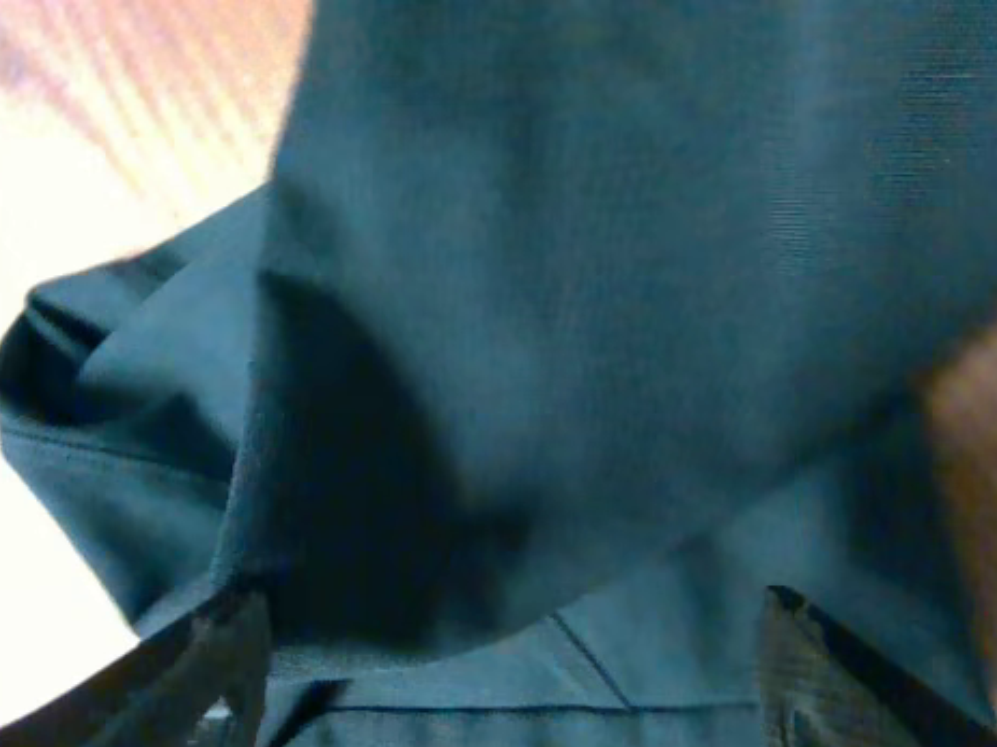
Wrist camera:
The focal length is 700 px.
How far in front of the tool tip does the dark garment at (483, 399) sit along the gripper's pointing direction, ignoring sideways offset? 0.040 meters.
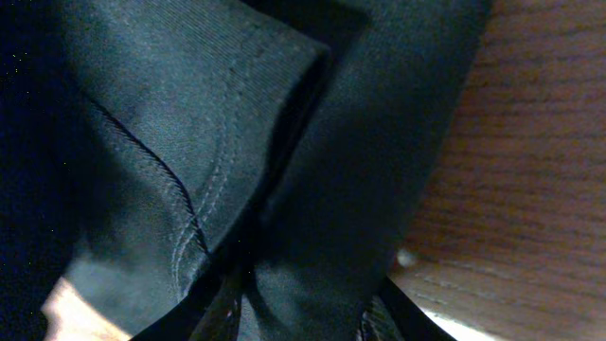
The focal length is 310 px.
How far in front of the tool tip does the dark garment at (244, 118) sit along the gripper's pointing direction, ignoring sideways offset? 0.013 meters.
